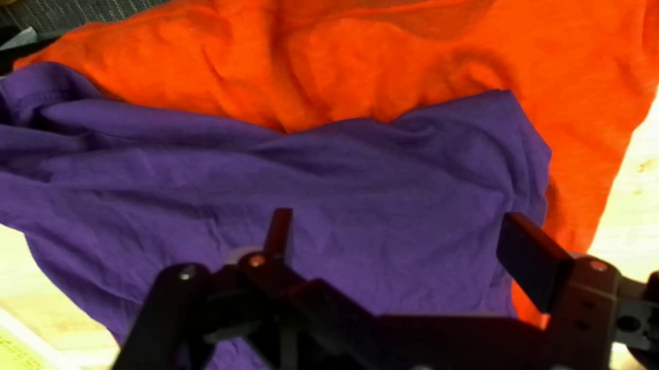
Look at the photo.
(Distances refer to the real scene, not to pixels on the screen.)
the spot at (507, 93)–the spot at (626, 222) distance:
13 centimeters.
the spot at (507, 93) depth value:
21 centimeters.
the spot at (312, 67)–the spot at (149, 220) distance:
15 centimeters.
distance camera to the spot at (626, 222):
25 centimeters.
estimated 3D distance, the spot at (40, 106) to the spot at (23, 221):
8 centimeters.
the spot at (23, 221) camera distance:
26 centimeters.
